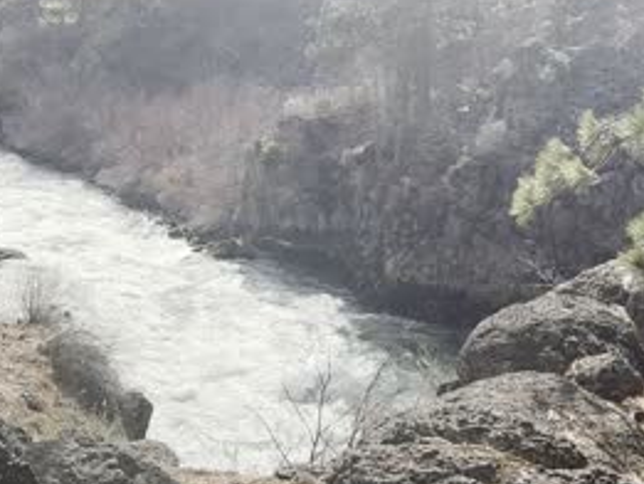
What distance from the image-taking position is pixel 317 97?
96.6 ft

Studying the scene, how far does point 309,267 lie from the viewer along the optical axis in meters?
25.0

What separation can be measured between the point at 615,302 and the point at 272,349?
362 inches

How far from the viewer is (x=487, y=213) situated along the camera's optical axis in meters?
22.7

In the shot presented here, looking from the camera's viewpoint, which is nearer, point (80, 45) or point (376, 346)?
point (376, 346)

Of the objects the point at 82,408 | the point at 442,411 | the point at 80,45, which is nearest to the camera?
the point at 442,411

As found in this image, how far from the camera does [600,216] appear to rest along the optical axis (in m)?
20.5

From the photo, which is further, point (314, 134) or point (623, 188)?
point (314, 134)

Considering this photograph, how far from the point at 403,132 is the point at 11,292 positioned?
12.3m

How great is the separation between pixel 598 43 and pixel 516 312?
19.2 m

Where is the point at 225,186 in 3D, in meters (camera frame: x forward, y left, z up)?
(29.28, 2.62, 1.51)

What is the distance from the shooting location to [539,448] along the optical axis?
5.24 meters

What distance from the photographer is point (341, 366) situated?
58.8 feet

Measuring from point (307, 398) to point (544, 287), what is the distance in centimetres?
662

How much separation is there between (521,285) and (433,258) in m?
2.19

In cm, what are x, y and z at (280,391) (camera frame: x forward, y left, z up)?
(1622, 64, -220)

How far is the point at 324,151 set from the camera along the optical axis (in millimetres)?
27821

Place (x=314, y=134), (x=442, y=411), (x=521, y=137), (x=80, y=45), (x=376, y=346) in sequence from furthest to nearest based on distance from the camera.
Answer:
1. (x=80, y=45)
2. (x=314, y=134)
3. (x=521, y=137)
4. (x=376, y=346)
5. (x=442, y=411)

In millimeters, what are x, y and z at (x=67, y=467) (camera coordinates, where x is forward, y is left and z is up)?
(6690, 1572, -1394)

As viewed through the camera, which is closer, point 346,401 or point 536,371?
point 536,371

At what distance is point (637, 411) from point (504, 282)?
14.1m

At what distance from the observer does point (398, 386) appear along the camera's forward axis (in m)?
17.1

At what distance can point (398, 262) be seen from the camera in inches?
913
